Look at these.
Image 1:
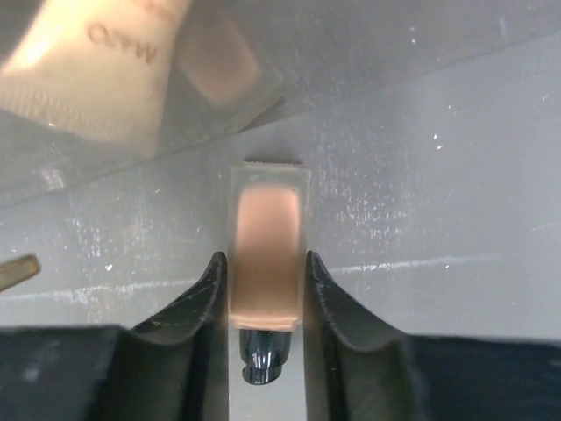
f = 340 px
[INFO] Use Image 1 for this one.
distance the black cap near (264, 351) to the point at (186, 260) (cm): 5.8
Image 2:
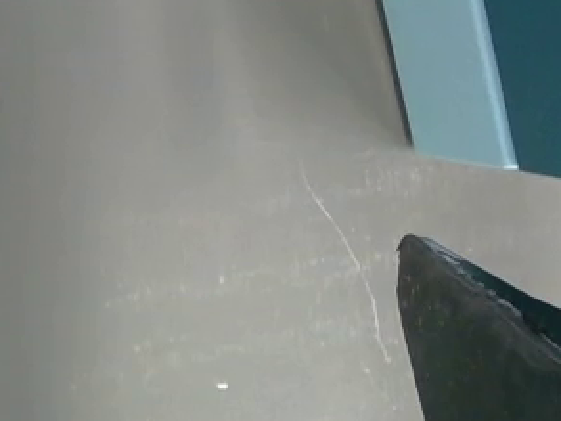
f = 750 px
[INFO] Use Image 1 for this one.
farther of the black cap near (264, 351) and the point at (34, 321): point at (34, 321)
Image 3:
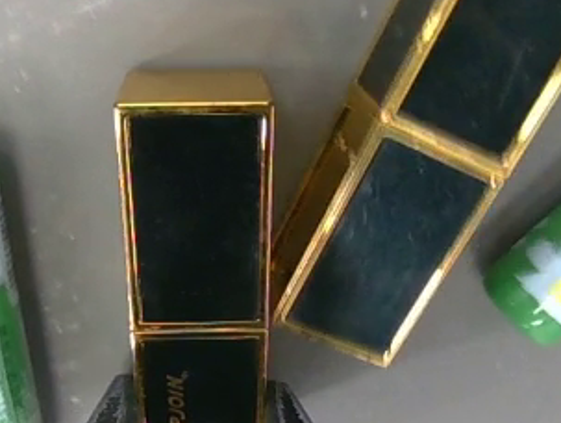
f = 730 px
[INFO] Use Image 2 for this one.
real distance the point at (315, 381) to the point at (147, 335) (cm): 8.2
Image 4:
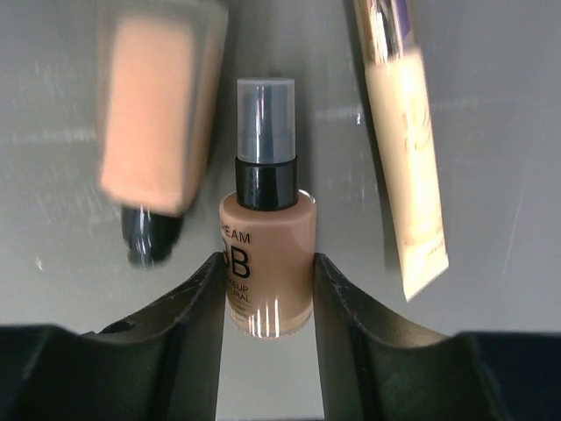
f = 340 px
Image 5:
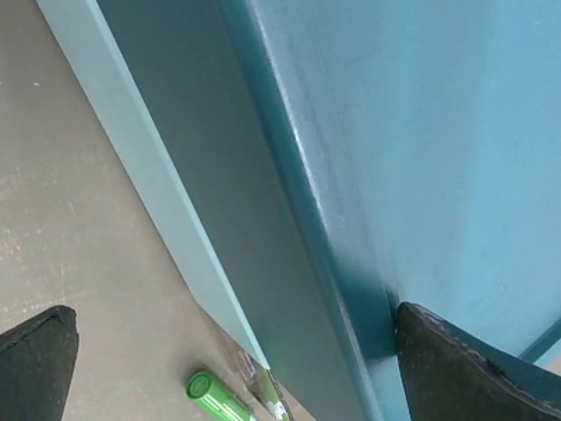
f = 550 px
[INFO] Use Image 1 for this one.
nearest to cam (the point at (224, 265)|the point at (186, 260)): point at (224, 265)
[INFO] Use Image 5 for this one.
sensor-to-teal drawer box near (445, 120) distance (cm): 14.1
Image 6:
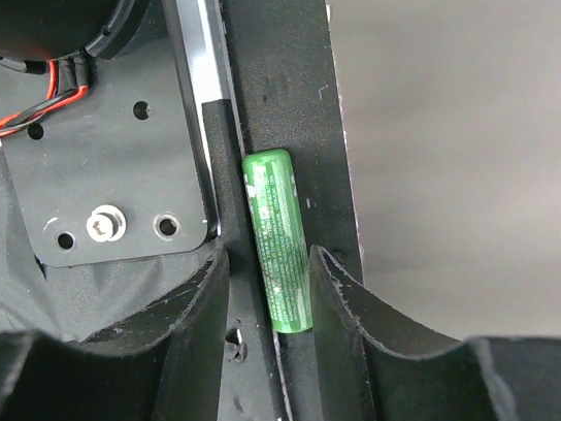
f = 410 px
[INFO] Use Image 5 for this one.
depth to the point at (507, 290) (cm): 18.4
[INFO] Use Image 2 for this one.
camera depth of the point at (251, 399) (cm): 35.5
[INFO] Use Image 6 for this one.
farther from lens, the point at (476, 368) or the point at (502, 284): point at (502, 284)
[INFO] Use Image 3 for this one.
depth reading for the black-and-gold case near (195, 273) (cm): 11.3
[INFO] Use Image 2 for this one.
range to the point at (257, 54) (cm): 33.3
